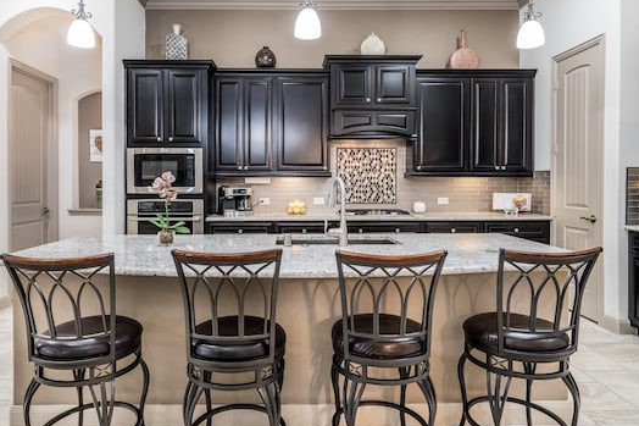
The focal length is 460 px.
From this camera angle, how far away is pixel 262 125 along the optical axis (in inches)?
188

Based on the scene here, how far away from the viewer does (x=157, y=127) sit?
14.5 feet

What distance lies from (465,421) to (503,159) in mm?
3318

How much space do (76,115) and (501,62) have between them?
521 cm

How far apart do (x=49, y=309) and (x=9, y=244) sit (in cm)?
326

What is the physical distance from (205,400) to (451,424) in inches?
51.5

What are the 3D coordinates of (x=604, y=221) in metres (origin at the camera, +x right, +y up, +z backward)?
(2.43, -0.07, -4.06)

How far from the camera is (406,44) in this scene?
5284mm

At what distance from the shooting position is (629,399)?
9.48 feet

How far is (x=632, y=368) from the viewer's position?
335cm

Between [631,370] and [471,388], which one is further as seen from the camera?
[631,370]

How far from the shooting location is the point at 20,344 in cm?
232

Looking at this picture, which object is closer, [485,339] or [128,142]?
[485,339]

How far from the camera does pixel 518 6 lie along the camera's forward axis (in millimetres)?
5292

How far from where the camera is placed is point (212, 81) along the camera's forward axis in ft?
15.3

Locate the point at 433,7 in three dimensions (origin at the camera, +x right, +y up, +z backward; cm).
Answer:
(131, 237, -526)

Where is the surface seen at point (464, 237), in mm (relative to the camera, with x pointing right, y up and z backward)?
(963, -160, -3131)

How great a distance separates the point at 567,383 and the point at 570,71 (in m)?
3.44

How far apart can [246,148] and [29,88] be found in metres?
2.65

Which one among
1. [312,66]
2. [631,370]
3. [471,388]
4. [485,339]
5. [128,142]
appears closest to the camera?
[485,339]

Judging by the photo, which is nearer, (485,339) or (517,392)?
(485,339)

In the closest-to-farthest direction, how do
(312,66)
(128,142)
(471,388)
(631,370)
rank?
(471,388) < (631,370) < (128,142) < (312,66)

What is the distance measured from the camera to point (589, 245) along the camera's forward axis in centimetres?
433
